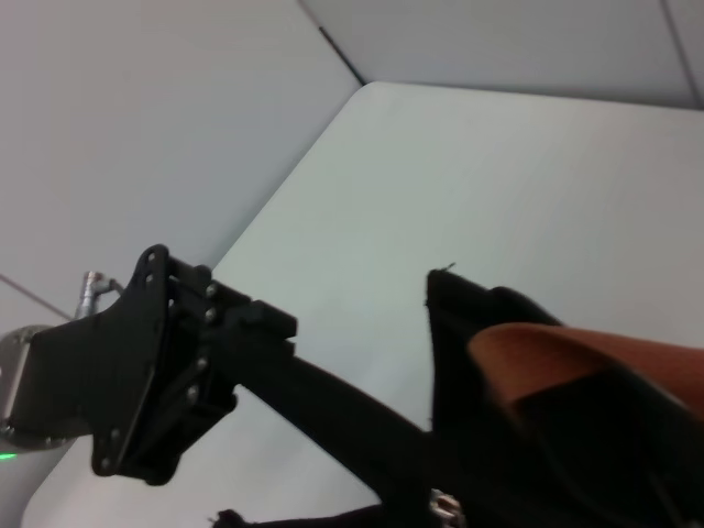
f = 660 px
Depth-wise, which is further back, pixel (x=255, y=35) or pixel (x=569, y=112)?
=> pixel (x=255, y=35)
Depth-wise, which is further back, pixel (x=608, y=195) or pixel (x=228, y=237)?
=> pixel (x=228, y=237)
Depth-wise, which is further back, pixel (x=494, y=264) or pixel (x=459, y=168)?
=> pixel (x=459, y=168)
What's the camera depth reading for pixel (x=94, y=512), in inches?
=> approx. 24.2 inches
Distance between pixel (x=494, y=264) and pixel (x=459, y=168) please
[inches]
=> approx. 4.9 inches
